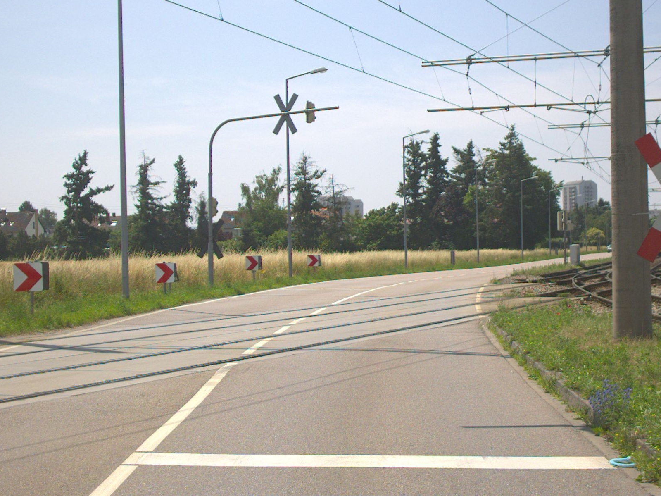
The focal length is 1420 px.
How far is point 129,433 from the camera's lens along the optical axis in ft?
35.2

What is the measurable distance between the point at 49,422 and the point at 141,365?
5276mm

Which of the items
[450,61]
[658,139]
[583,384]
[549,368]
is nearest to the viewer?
[583,384]

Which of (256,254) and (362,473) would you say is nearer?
(362,473)

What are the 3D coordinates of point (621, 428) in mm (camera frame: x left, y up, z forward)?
(-2083, -1286, 10128)

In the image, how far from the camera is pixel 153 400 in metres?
12.8

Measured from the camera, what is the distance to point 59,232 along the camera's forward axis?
82.5 ft

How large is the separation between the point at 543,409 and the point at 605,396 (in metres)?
0.70

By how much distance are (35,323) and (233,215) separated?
2024cm

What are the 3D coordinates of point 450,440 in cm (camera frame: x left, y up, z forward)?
(-89, -142, 1052)

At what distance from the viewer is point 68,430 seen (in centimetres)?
1089

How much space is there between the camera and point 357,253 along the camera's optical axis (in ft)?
245

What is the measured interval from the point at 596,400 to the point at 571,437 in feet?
4.49

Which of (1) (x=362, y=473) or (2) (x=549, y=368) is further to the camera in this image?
(2) (x=549, y=368)

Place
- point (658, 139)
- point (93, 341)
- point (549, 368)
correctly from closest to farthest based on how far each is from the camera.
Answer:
1. point (658, 139)
2. point (549, 368)
3. point (93, 341)

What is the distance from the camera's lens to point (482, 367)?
1617 cm

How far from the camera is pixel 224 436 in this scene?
1066 centimetres

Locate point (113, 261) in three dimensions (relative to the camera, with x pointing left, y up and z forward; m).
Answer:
(5.72, -0.36, 37.33)

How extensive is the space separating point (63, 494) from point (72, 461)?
42.6 inches

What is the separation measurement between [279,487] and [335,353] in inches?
363

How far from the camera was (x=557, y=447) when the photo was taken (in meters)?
10.2

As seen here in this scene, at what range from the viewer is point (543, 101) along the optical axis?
44.8 metres

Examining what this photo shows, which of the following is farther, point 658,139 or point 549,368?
point 549,368
